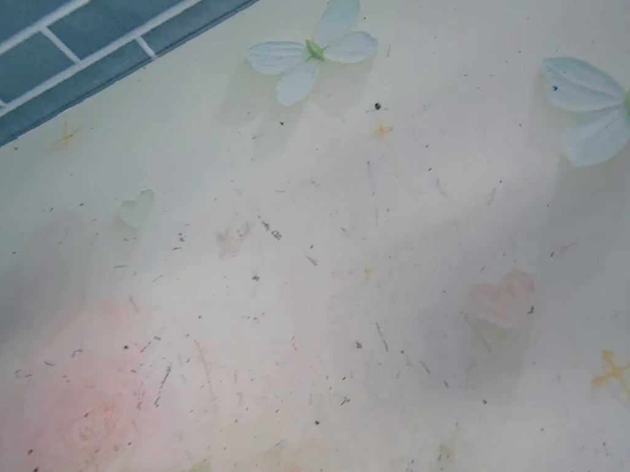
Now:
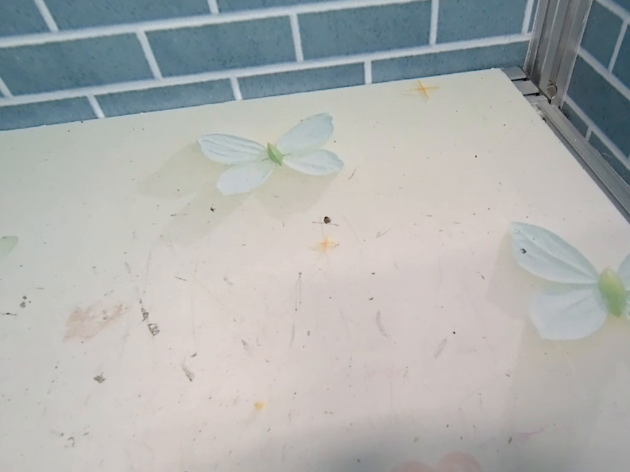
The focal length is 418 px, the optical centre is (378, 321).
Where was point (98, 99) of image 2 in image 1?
[144, 38]
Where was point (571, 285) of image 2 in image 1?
[599, 111]
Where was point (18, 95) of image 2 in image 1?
[84, 58]
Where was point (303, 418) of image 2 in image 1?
[400, 272]
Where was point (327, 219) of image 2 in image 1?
[377, 105]
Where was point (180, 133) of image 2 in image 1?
[227, 53]
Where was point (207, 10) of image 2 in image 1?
out of view
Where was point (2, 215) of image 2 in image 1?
[130, 174]
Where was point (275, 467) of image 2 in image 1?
[390, 307]
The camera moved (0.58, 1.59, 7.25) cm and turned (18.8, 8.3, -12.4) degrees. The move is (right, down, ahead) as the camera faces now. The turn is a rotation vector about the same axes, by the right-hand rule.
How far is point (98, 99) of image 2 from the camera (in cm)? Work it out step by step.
Match in image 1: (144, 38)
Lens distortion: small, but non-square pixels can throw off triangulation
Estimated depth ≈ 37.3 cm
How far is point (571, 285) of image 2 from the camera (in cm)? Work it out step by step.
Match in image 1: (599, 111)
Lens distortion: small, but non-square pixels can throw off triangulation
Estimated depth ≈ 22.7 cm
